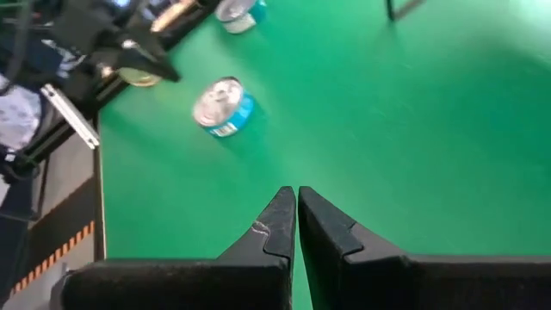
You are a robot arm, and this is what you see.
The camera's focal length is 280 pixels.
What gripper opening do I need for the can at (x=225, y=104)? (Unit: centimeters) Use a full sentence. From the image, the width of the can at (x=225, y=104) is estimated at 7.7 cm.
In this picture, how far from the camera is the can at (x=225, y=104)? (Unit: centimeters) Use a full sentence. The can at (x=225, y=104) has a depth from the camera of 38.4 cm.
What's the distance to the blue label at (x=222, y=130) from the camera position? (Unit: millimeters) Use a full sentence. From where the picture was taken, the blue label at (x=222, y=130) is about 387 mm away.
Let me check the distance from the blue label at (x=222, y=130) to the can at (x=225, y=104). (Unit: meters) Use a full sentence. The straight-line distance between the blue label at (x=222, y=130) and the can at (x=225, y=104) is 0.035 m.
